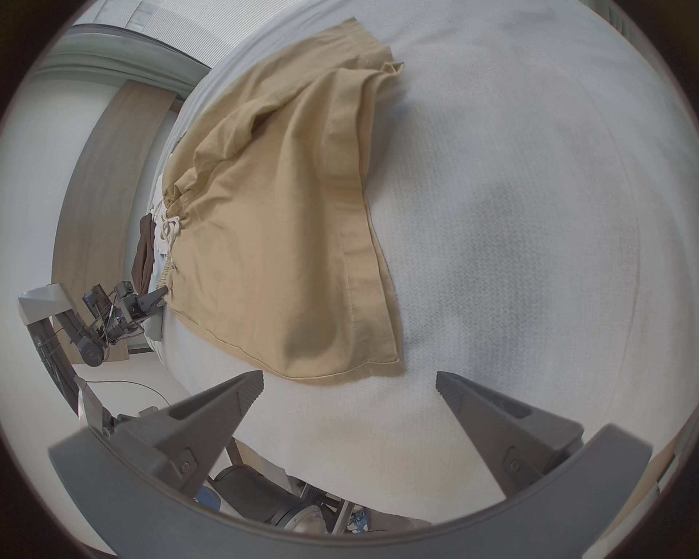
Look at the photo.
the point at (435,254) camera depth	9.3 centimetres
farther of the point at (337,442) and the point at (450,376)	the point at (337,442)
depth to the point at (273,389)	15.2 centimetres
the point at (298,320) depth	11.3 centimetres
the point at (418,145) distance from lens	9.5 centimetres
